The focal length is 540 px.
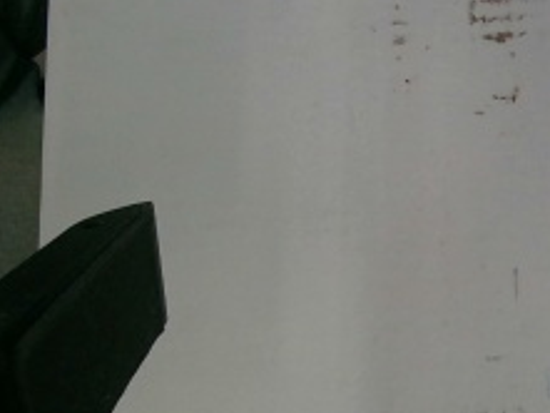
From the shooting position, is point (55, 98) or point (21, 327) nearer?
point (21, 327)

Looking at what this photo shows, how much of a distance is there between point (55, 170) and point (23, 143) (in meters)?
0.137

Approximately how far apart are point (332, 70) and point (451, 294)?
132 mm

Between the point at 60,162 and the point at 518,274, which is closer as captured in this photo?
the point at 518,274

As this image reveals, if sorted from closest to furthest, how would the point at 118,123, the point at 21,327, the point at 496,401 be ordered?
the point at 21,327, the point at 496,401, the point at 118,123

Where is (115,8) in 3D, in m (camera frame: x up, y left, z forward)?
(0.105, 0.082, 0.298)

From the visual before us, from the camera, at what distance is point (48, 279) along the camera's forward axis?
3.05 inches

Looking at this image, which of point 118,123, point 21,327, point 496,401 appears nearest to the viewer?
point 21,327

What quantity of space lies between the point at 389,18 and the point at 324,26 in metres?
0.035

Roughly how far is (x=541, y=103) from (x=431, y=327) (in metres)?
0.132

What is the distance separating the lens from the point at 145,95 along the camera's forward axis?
29.2 centimetres

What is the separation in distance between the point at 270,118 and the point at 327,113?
30 mm

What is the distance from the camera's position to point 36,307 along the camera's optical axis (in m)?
0.071

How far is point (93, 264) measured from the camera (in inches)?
3.17

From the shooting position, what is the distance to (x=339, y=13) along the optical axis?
285 mm

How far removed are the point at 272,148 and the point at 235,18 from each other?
73 mm

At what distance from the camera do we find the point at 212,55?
29.0 cm

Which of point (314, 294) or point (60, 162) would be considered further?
point (60, 162)

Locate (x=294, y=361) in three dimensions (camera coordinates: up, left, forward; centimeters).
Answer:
(-7.6, -1.1, 27.0)

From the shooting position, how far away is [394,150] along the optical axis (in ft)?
0.903

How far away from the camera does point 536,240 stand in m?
0.263

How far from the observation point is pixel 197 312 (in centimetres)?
27.8

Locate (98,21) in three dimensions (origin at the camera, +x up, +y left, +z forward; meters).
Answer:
(0.098, 0.091, 0.299)
